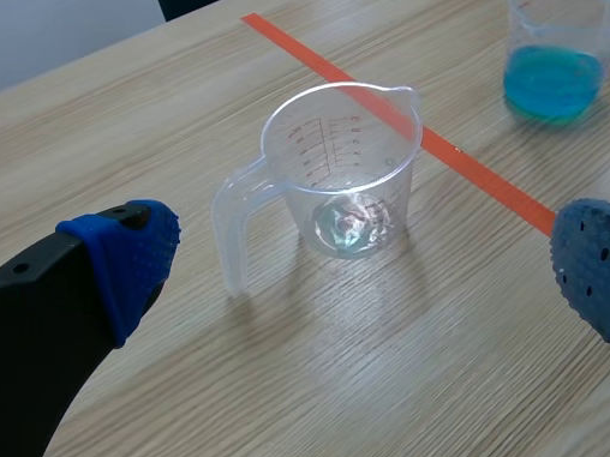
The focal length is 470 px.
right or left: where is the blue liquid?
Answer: Right
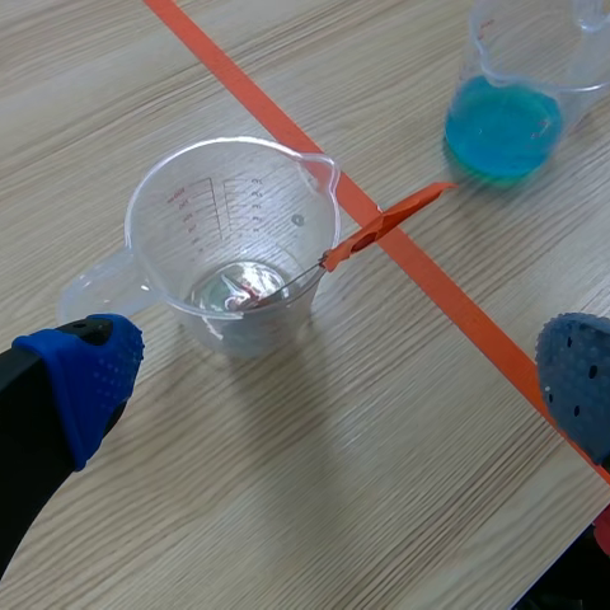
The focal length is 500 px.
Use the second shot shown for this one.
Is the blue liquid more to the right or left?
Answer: Right
